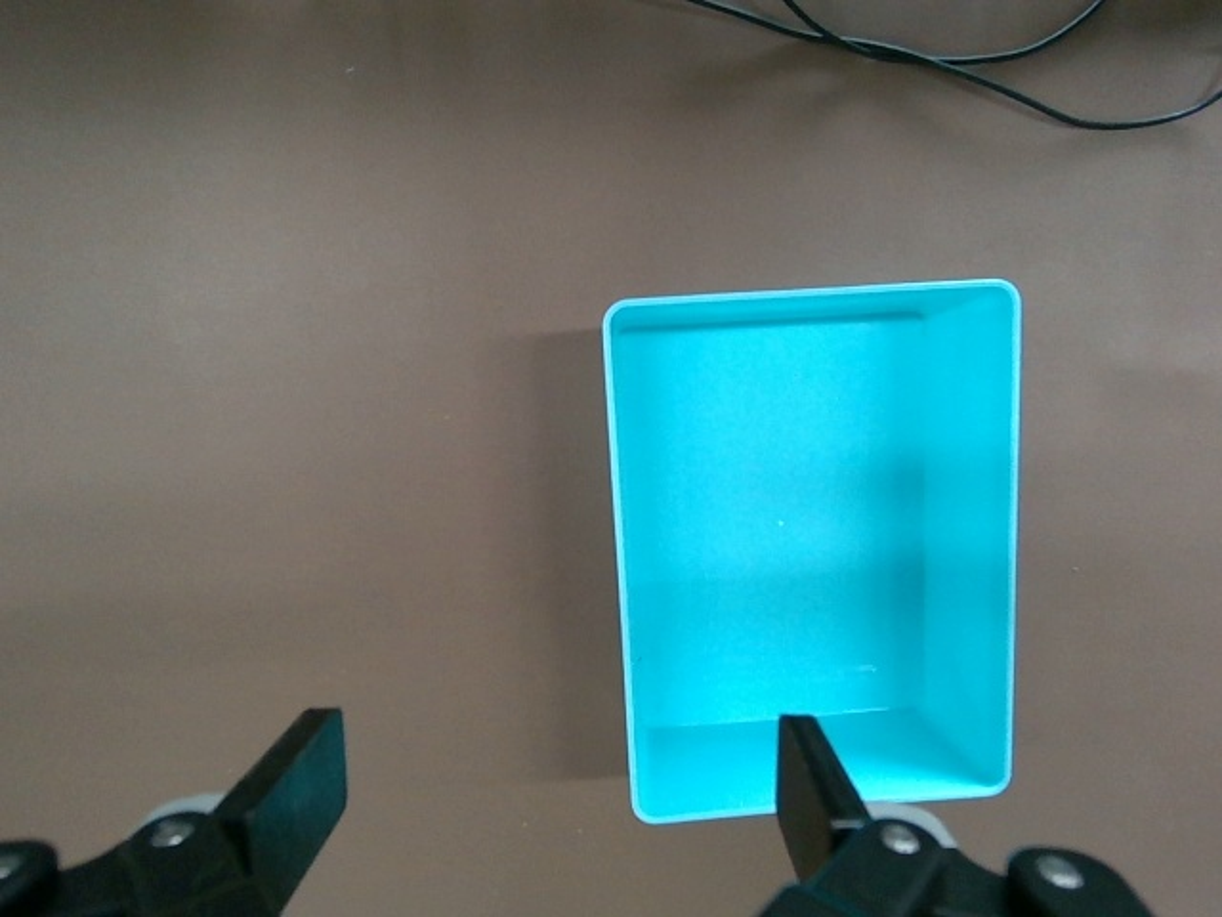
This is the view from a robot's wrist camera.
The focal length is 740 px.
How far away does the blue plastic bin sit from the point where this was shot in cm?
Around 53.8 cm.
